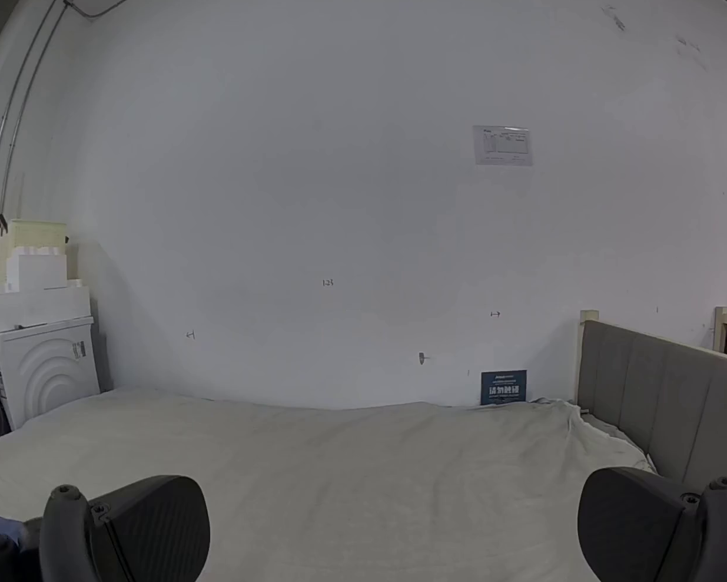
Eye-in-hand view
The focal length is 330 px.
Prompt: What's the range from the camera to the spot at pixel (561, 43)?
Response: 1.049 m.

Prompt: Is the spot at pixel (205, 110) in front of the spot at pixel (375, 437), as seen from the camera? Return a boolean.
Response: False

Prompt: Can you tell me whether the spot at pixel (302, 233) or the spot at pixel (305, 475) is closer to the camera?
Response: The spot at pixel (305, 475).

